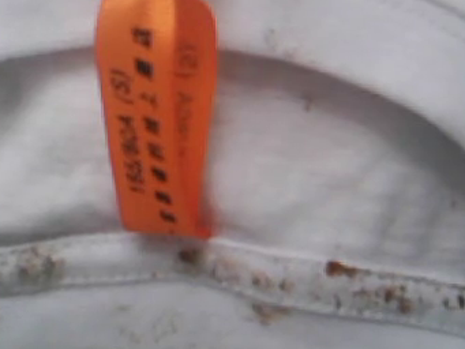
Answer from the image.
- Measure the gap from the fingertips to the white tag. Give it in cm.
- white tag not visible
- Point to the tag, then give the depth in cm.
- (158, 107), 9.3cm
